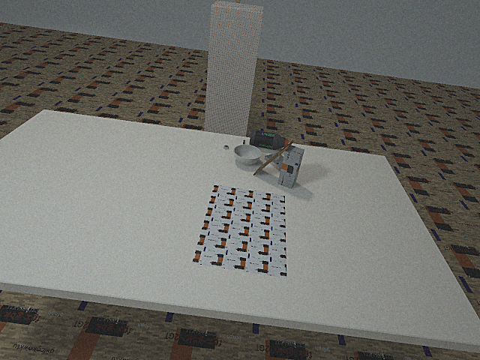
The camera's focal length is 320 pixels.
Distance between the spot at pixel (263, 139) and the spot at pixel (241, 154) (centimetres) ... 9.9 cm
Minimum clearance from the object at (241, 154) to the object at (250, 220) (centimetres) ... 11.5 cm
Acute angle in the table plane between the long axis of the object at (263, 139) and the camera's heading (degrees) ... 84°
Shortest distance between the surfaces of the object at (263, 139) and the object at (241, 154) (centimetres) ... 4.4 cm
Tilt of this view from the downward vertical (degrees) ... 55°
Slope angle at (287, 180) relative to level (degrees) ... 90°
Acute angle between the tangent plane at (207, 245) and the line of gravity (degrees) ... 90°
